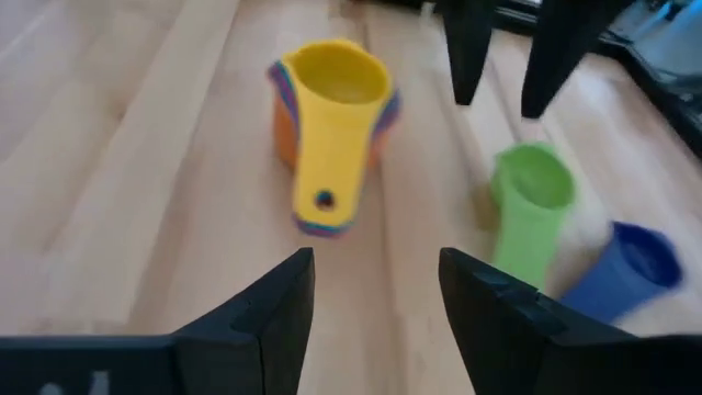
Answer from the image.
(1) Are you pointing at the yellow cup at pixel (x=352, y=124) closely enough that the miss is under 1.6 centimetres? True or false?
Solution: False
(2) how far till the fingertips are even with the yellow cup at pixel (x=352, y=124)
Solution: Along the gripper's pointing direction, the yellow cup at pixel (x=352, y=124) lies ahead of the fingertips by 10.4 centimetres.
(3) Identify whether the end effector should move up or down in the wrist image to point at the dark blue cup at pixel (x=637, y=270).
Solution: In image space, the end effector points at the dark blue cup at pixel (x=637, y=270) after moving down.
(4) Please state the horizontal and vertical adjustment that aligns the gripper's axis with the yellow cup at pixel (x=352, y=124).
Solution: The sideways and vertical offset from the gripper's axis to the yellow cup at pixel (x=352, y=124) is 0.9 centimetres to the left and 2.6 centimetres up.
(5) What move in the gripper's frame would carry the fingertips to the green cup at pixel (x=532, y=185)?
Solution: In the end effector's own frame, reaching the green cup at pixel (x=532, y=185) takes a move of 13.1 centimetres to the right, 3.0 centimetres down and 16.4 centimetres forward.
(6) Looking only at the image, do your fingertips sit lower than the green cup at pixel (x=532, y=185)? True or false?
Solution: True.
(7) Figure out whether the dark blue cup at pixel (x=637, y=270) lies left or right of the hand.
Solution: The lateral correction needed for the dark blue cup at pixel (x=637, y=270) is to the right.
